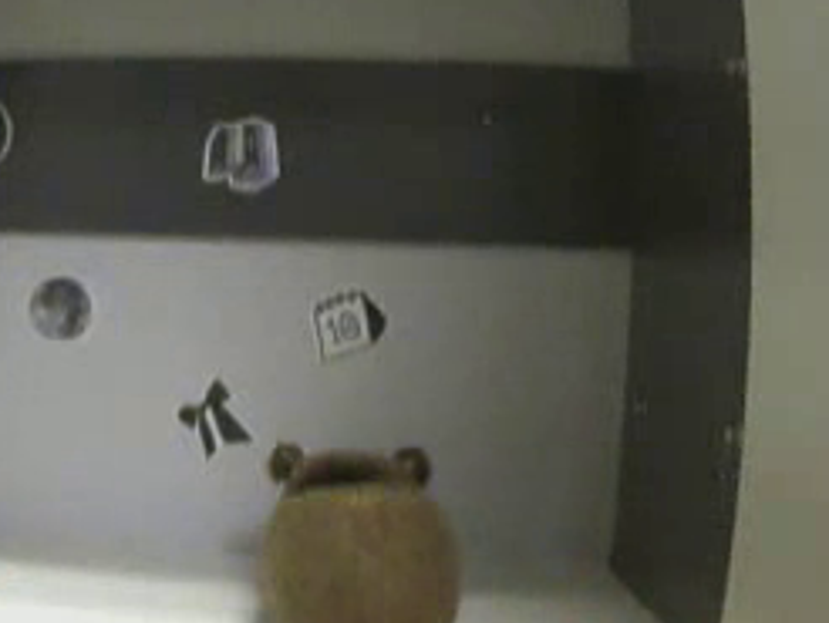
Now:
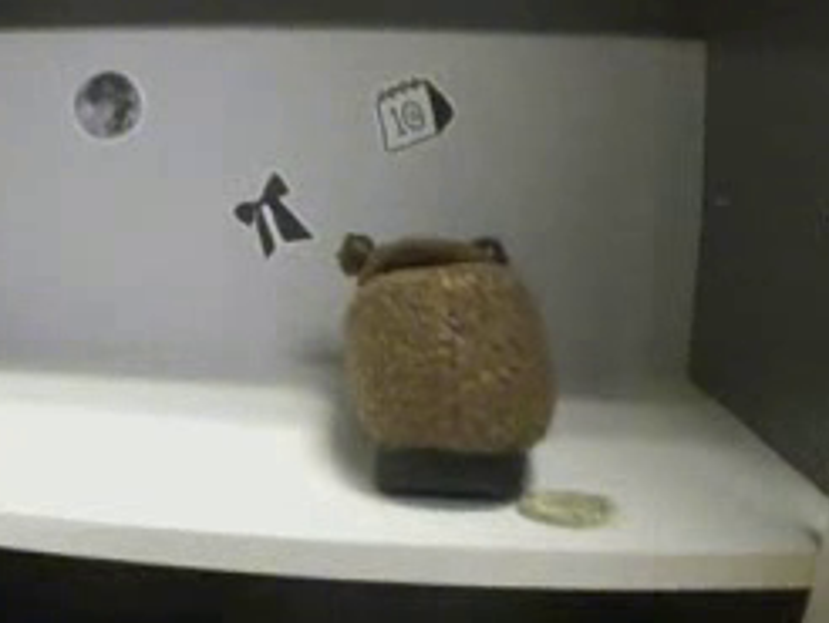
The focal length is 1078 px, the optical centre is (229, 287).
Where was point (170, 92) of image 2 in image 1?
[119, 298]
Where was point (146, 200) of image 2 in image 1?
[94, 401]
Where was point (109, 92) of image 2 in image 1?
[62, 296]
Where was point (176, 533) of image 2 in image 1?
out of view
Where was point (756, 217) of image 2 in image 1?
[669, 418]
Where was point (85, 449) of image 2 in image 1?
out of view
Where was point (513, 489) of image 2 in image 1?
out of view
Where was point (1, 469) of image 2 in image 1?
out of view
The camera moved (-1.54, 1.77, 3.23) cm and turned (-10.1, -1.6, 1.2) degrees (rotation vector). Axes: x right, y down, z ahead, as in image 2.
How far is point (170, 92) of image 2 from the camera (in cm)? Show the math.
In image 1: (119, 298)
Lens distortion: too large to triangulate
Estimated depth ~ 59.3 cm
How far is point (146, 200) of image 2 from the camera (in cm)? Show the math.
In image 1: (94, 401)
Lens distortion: too large to triangulate
Estimated depth ~ 60.4 cm
